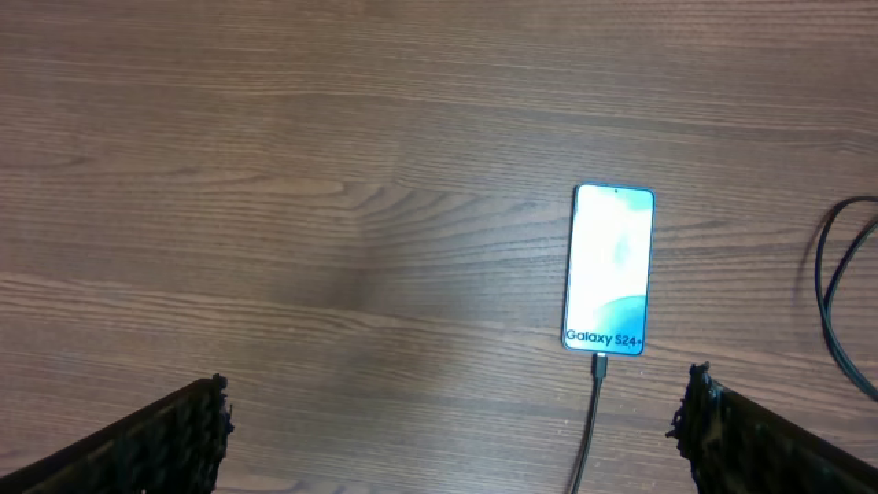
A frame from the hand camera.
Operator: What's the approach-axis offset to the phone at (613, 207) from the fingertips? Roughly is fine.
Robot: About 326 mm, forward only.
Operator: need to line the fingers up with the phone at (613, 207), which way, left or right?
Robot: My answer: right.
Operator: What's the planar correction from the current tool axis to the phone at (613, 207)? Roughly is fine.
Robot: Move the gripper 164 mm to the right and 79 mm down.
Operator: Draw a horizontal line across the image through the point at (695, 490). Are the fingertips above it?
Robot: Yes.
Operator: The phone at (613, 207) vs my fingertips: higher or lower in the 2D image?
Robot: The phone at (613, 207) is higher in the 2D image.
